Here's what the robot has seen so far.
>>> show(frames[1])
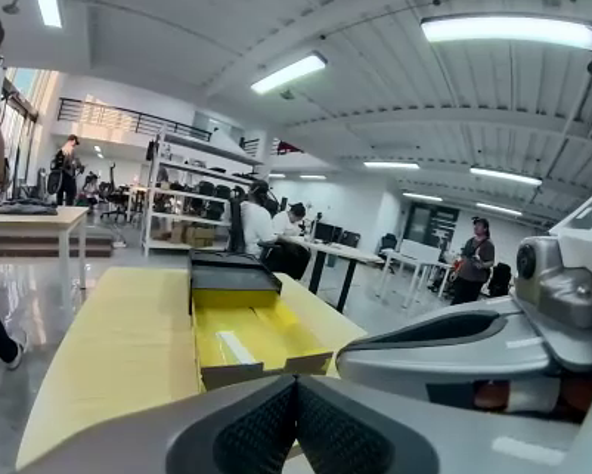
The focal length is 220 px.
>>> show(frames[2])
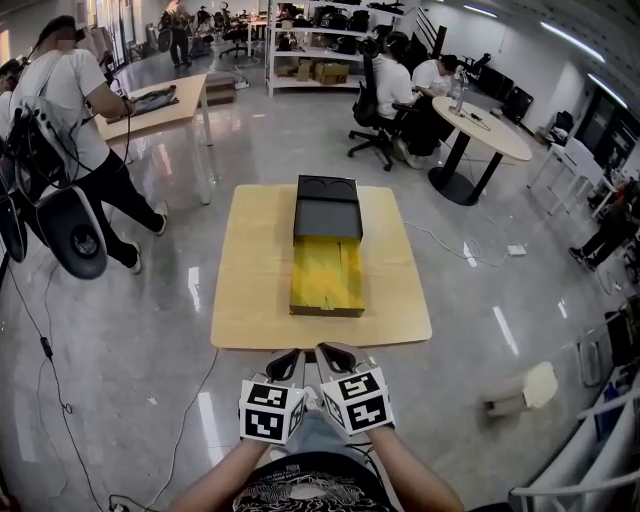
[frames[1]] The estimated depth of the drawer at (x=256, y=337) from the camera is 17.1 inches.
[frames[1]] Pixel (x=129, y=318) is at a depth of 15.0 inches.
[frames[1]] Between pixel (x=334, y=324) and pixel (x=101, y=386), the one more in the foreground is pixel (x=101, y=386).
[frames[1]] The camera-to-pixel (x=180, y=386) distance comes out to 10.3 inches.
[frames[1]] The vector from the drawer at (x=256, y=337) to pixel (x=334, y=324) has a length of 10.0 inches.
